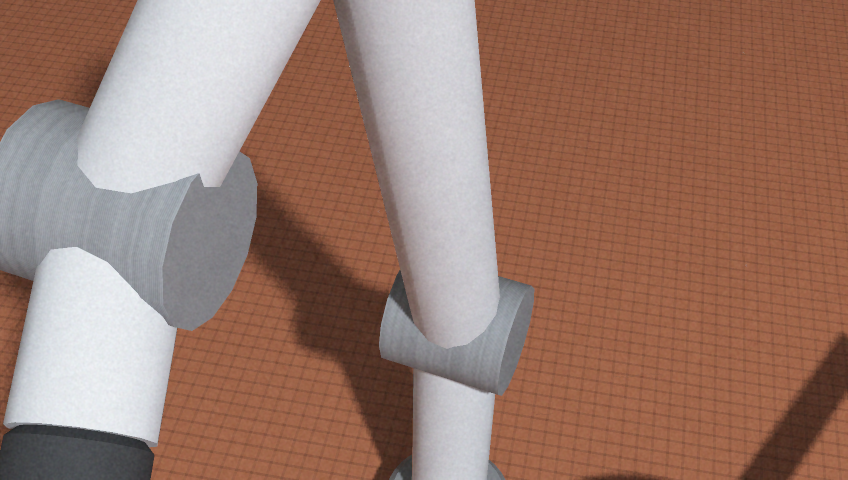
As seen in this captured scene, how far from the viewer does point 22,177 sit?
33.2 centimetres

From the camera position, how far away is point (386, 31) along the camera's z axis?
1.121 ft

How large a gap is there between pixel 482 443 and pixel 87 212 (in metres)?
0.349

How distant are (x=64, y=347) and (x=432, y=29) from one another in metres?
0.143

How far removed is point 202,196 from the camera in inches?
13.10

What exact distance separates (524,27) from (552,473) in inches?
20.53

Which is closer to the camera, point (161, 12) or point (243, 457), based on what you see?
point (161, 12)

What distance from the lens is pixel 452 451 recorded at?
0.619 m

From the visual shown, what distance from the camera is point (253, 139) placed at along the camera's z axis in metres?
0.982

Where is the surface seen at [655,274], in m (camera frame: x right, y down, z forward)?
(0.179, 0.027, 0.873)

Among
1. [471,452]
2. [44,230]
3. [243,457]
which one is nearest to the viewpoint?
[44,230]

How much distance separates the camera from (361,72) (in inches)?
14.57

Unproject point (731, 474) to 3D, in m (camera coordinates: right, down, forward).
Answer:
(0.203, 0.154, 0.742)

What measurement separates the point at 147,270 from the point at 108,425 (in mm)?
45

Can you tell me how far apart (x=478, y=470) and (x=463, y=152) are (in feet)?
0.939

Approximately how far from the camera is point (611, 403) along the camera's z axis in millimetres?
783

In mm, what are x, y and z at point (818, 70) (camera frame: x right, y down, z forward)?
(375, -161, 1070)

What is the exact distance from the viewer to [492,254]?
500mm

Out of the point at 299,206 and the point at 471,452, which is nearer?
the point at 471,452

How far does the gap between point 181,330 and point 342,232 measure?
0.154 m

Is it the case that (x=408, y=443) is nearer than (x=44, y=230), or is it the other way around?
(x=44, y=230)

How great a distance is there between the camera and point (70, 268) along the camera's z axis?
0.328 m

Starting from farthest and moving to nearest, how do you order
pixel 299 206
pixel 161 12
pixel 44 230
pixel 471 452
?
pixel 299 206
pixel 471 452
pixel 44 230
pixel 161 12
